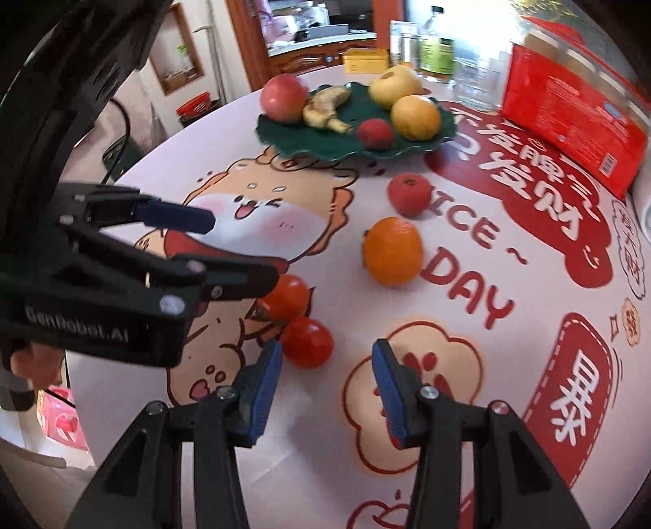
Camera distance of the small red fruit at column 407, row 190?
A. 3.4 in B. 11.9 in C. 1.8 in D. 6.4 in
D. 6.4 in

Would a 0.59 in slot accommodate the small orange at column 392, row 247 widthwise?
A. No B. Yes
A. No

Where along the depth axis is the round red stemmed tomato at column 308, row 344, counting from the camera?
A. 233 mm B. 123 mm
B. 123 mm

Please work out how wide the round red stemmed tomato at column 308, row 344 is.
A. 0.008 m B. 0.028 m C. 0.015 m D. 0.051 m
B. 0.028 m

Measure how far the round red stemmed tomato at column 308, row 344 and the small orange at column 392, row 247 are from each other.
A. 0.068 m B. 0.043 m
A. 0.068 m

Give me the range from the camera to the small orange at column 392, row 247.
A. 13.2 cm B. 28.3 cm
A. 13.2 cm

